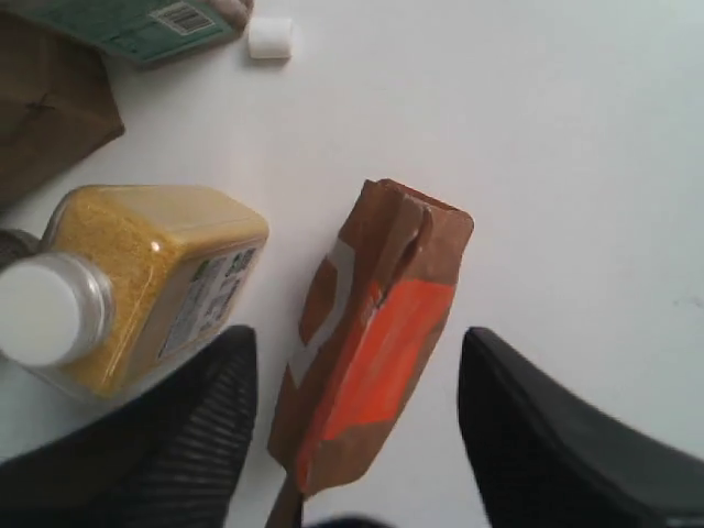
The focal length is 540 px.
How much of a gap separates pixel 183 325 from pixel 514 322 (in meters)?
0.191

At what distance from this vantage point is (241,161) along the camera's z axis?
345mm

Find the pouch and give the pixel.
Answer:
(386, 275)

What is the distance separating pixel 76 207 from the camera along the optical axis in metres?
0.223

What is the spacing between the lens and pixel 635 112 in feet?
1.018

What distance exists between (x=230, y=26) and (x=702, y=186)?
0.285 m

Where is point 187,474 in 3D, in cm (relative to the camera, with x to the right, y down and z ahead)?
(-2.3, 3.3, 7.7)

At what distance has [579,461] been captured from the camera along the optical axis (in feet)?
0.218

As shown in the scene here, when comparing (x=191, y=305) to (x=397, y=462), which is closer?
(x=191, y=305)

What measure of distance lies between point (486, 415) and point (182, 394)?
2.15 inches

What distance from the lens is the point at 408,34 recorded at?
0.325 meters

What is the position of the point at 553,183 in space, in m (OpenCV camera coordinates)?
(0.119, -0.035, 0.320)

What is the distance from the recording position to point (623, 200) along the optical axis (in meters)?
0.315

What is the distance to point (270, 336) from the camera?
13.80 inches

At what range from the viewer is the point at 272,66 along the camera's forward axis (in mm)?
338

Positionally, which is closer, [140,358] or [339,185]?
[140,358]

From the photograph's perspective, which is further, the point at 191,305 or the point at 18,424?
the point at 18,424
